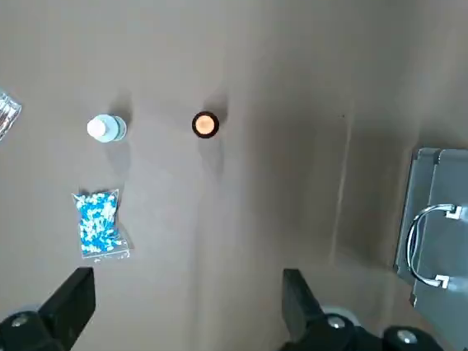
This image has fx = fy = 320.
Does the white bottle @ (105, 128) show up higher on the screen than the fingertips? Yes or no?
Yes.
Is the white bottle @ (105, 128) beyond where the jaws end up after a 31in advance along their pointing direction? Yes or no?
no
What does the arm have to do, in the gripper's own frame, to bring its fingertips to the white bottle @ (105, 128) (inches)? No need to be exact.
The gripper should go 6in to the left, 3in up and 14in forward.
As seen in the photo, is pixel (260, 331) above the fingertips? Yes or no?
No.
